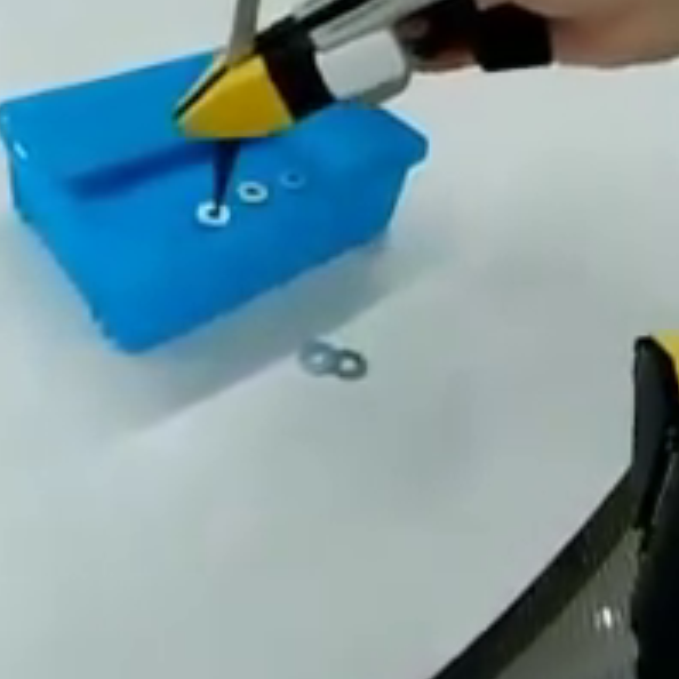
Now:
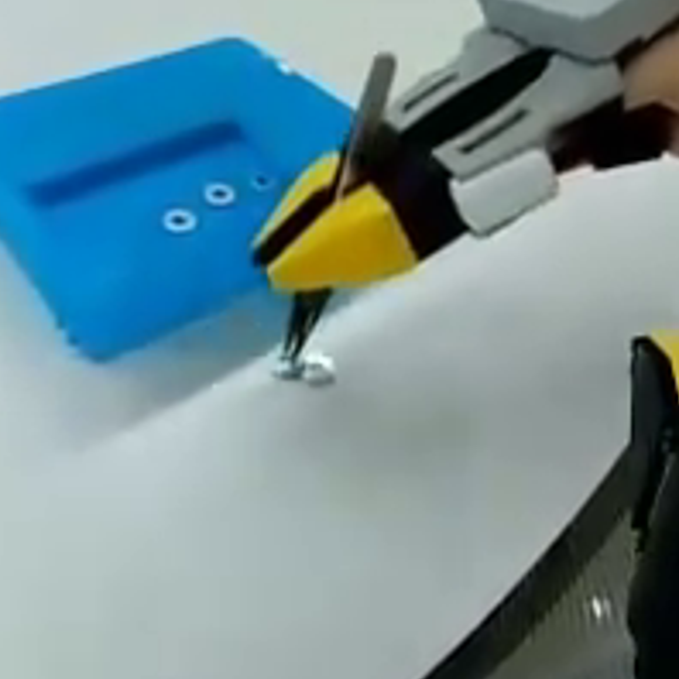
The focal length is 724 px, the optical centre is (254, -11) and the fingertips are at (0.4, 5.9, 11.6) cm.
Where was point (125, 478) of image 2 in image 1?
[155, 472]
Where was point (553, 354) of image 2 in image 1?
[569, 351]
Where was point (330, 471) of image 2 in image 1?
[352, 465]
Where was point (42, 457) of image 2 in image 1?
[74, 450]
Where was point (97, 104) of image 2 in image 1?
[133, 101]
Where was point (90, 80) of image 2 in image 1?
[126, 77]
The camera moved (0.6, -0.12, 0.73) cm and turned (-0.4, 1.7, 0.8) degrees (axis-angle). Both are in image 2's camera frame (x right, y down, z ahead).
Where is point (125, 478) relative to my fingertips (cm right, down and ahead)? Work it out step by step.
Same point in image 1: (155, 472)
Lens distortion: too large to triangulate
Depth by eye ≈ 20.1 cm
Right of the camera ≈ -4.4 cm
Down from the camera ≈ 16.4 cm
Offset = (right, down, depth) - fingertips = (-4.4, 16.4, 20.1) - (0.4, 5.9, 11.6) = (-4.8, 10.5, 8.5) cm
Would the fingertips close on that exact spot? no
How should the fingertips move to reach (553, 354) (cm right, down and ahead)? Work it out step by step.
Same point in image 1: (569, 351)
Lens distortion: too large to triangulate
Depth by eye ≈ 27.0 cm
Right of the camera ≈ 13.1 cm
Down from the camera ≈ 16.0 cm
Offset = (right, down, depth) - fingertips = (13.1, 16.0, 27.0) - (0.4, 5.9, 11.6) = (12.7, 10.1, 15.4) cm
Would the fingertips close on that exact spot? no
